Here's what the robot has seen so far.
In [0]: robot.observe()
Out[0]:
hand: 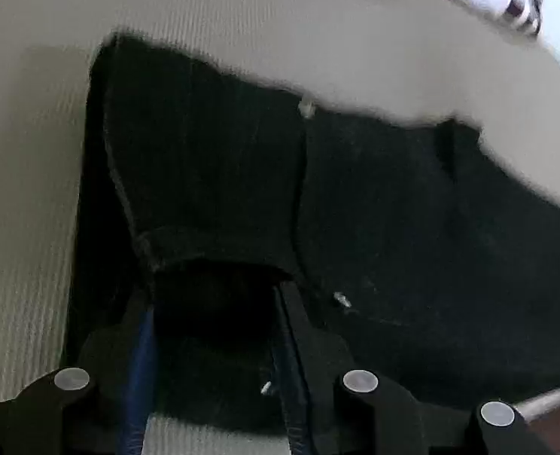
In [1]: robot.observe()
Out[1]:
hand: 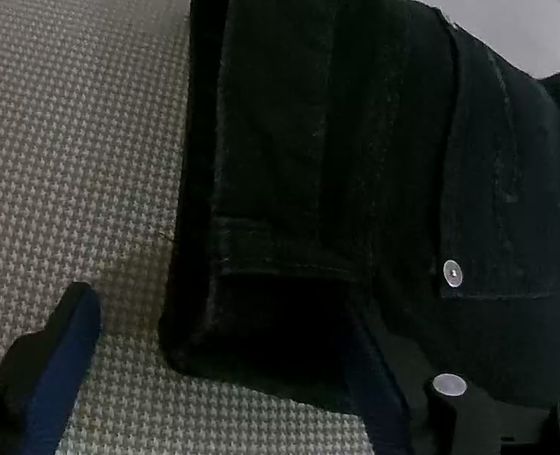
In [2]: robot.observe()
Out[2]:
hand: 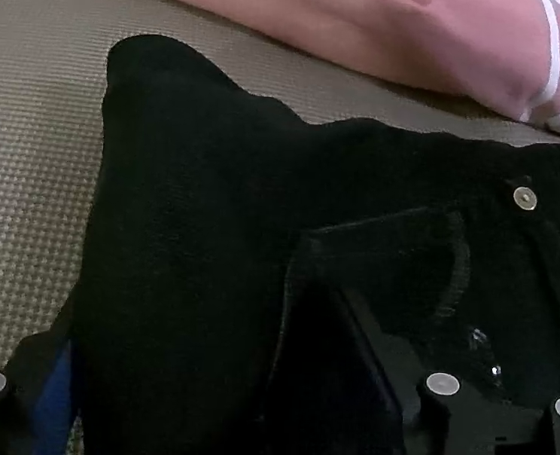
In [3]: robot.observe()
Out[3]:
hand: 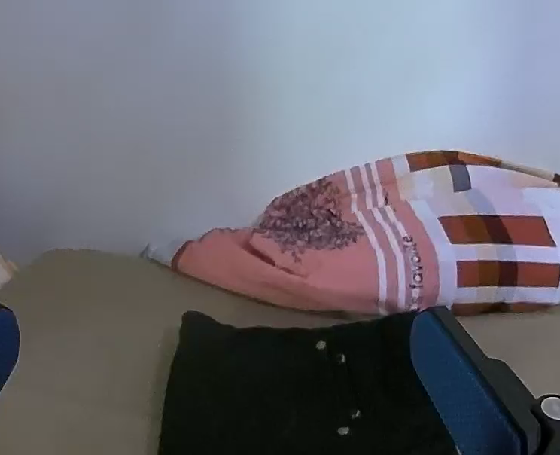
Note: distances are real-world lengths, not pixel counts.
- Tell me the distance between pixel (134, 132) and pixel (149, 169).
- 6.6cm.
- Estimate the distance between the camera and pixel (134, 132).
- 73.1cm.
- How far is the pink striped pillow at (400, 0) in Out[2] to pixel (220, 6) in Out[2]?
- 9.9cm.
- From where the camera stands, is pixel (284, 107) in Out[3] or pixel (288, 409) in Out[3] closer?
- Pixel (288, 409) in Out[3].
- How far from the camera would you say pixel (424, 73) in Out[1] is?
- 16.9cm.
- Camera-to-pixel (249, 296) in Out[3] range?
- 62.1cm.
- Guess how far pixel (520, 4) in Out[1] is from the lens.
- 40.1cm.
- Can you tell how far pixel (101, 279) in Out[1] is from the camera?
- 13.0cm.
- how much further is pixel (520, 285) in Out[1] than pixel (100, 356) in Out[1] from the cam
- 6.3cm.
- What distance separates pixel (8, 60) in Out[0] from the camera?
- 20.6cm.
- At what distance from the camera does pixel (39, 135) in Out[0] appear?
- 20.4cm.
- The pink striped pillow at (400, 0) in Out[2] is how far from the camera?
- 21.0cm.
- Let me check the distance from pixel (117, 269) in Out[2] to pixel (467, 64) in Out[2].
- 21.3cm.
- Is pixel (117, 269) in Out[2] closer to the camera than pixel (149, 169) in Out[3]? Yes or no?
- Yes.
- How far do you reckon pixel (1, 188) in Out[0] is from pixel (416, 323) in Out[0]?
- 24.0cm.
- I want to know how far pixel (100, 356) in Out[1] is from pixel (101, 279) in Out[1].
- 2.3cm.
